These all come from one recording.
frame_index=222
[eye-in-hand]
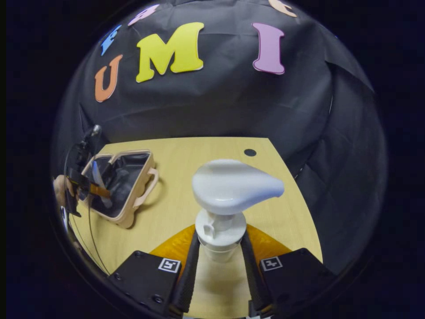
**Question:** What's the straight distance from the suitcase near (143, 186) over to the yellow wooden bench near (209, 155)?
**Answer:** About 296 mm

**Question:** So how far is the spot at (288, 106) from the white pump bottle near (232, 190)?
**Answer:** About 675 mm

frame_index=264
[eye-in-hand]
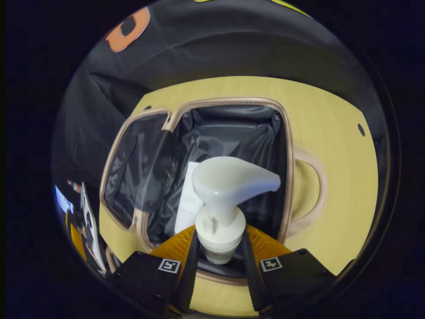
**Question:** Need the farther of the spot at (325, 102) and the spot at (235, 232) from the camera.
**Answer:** The spot at (325, 102)

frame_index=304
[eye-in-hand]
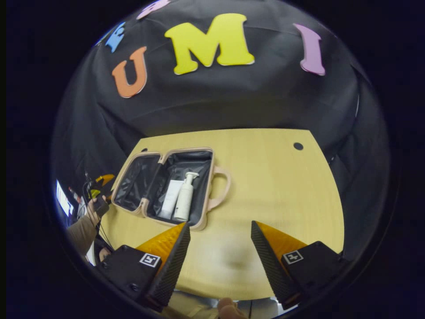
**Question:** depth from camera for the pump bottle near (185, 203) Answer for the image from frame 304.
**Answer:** About 445 mm

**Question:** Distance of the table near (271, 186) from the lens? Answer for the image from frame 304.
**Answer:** About 446 mm

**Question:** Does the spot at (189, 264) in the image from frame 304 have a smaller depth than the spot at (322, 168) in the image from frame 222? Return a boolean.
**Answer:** True

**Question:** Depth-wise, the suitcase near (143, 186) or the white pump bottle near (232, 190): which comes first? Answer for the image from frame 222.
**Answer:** The white pump bottle

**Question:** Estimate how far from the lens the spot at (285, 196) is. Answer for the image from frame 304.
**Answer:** About 408 mm

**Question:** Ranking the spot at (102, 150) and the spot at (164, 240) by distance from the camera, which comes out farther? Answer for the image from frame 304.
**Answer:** The spot at (102, 150)

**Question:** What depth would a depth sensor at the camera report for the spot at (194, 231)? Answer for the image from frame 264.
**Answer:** About 119 mm

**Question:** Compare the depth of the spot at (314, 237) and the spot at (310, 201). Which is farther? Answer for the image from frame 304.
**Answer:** The spot at (310, 201)

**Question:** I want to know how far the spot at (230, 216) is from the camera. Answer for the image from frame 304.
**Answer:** About 401 mm

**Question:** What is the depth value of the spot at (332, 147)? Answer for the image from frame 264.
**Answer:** About 232 mm

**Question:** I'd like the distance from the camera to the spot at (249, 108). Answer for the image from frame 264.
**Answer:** About 261 mm

